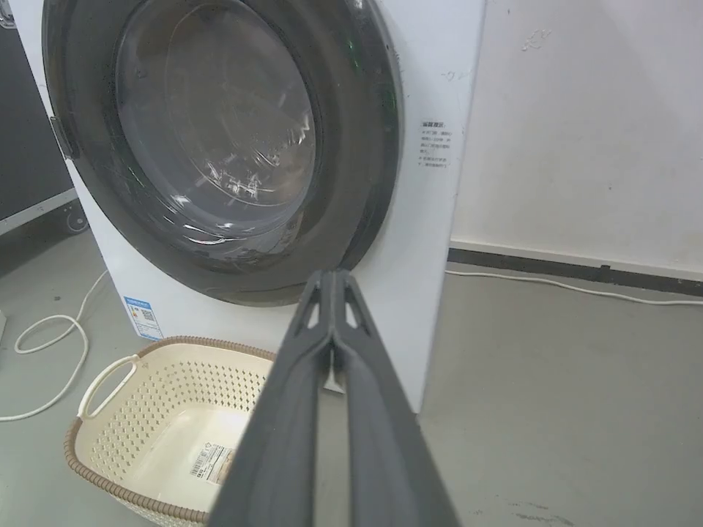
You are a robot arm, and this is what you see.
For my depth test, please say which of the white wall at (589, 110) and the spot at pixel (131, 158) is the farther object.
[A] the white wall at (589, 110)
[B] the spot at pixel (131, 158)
[A]
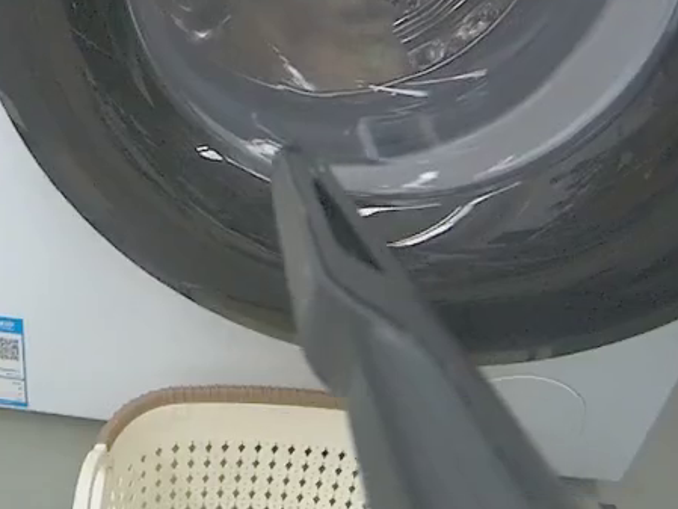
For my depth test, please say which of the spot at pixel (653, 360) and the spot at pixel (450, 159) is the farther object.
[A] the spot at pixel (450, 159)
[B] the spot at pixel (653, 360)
[B]
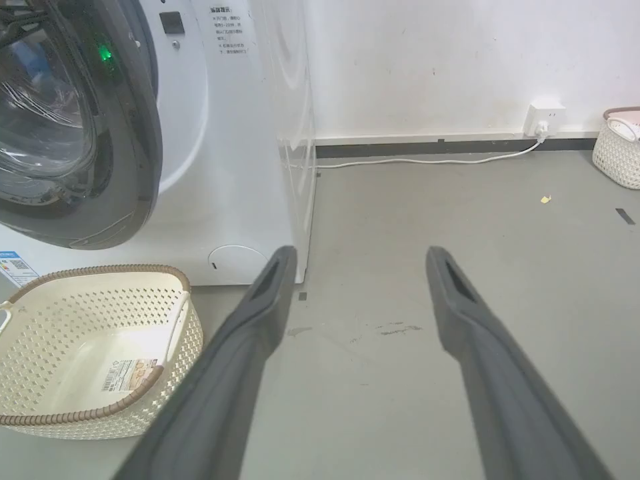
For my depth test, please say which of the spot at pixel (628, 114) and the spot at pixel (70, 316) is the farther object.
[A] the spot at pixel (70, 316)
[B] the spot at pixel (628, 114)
[B]
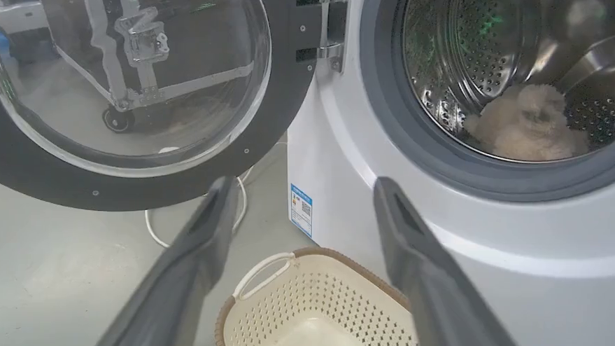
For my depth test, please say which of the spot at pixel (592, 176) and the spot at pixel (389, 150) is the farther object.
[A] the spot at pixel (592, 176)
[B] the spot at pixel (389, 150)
[B]
